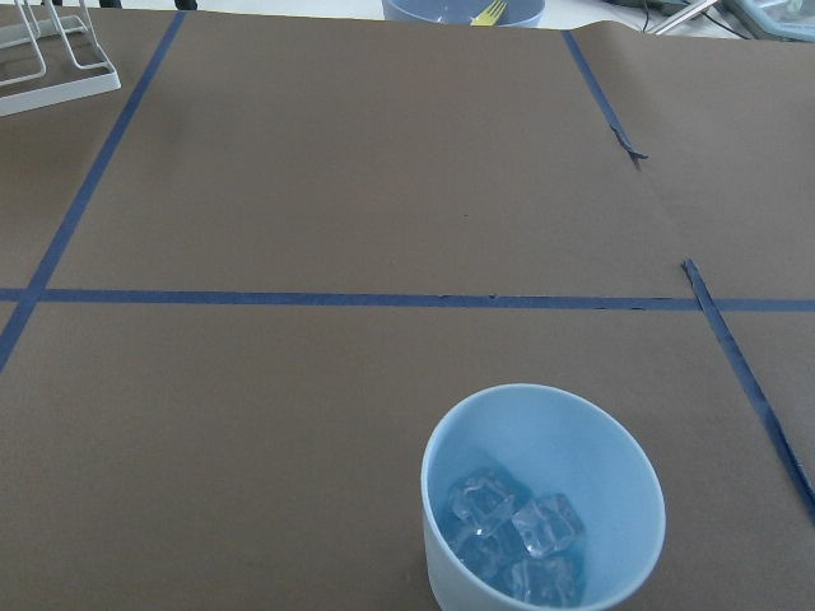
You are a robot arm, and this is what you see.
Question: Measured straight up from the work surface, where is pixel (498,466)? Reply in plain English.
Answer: Relative to the work surface, the height of pixel (498,466) is 3.7 cm.

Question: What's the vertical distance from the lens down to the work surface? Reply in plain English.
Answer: The camera is 25.9 cm above the work surface.

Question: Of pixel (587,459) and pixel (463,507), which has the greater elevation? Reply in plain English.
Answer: The one that's higher is pixel (587,459).

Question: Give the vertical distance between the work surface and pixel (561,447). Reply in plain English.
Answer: Relative to the work surface, the height of pixel (561,447) is 5.6 cm.

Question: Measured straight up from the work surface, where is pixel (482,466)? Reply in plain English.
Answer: Measured up from the work surface, pixel (482,466) is at 3.7 cm.

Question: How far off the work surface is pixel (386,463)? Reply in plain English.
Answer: Pixel (386,463) is 0.0 cm above the work surface.

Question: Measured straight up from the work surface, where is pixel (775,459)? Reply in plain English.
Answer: Relative to the work surface, the height of pixel (775,459) is 0.0 cm.

